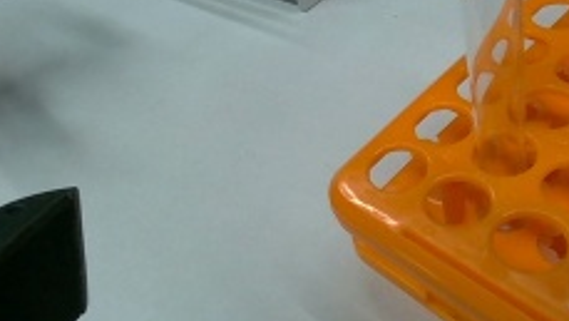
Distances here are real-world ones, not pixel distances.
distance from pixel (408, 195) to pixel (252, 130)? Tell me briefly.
Around 13.3 centimeters, point to point.
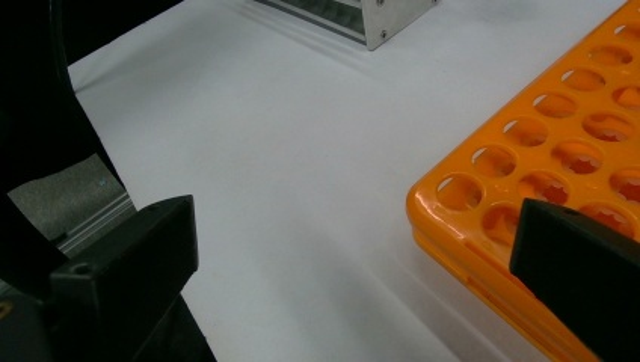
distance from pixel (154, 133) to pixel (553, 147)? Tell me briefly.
Around 30.8 centimeters, point to point.
